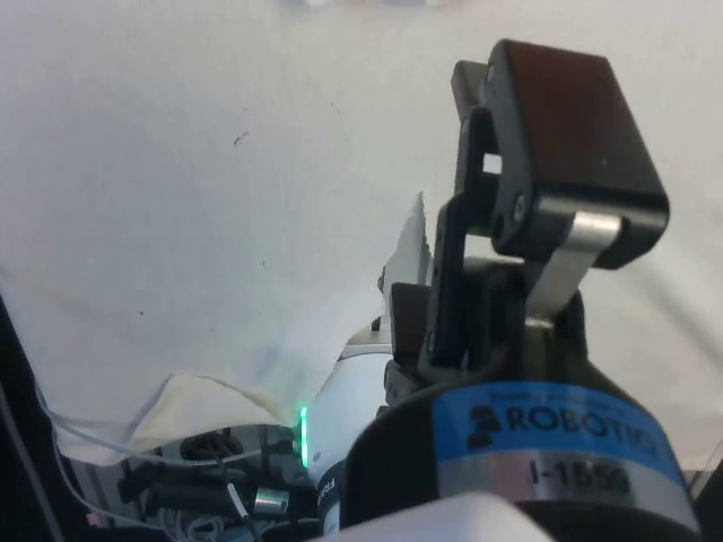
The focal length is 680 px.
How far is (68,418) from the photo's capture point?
748 millimetres

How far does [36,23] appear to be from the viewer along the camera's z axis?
473mm

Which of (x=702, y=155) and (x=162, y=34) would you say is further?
(x=702, y=155)

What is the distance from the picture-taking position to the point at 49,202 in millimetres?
567

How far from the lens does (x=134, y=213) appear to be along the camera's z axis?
0.580m

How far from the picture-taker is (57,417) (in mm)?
747

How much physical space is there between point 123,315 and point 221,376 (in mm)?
120

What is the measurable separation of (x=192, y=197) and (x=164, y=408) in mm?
268

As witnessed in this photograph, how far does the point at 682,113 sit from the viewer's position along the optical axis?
55.1cm

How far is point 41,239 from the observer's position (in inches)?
23.29

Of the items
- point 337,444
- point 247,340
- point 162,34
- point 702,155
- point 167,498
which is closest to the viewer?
point 162,34

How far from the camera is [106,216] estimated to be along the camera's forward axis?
1.901 feet

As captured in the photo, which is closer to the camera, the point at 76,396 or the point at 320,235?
the point at 320,235

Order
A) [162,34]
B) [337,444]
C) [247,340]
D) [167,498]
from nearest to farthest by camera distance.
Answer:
[162,34]
[337,444]
[247,340]
[167,498]

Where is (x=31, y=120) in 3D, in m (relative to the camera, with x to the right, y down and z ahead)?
(-0.249, -0.122, 0.519)

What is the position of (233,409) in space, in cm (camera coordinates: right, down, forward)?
(-13.7, 13.3, 72.6)

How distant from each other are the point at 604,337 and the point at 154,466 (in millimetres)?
528

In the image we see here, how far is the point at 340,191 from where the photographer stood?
1.896 feet

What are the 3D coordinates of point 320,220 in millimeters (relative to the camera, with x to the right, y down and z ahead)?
(-37, -55, 596)

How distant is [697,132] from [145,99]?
1.432 feet

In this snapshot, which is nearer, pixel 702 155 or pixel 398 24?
pixel 398 24

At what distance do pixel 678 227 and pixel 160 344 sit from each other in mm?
502

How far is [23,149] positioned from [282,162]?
0.651 feet
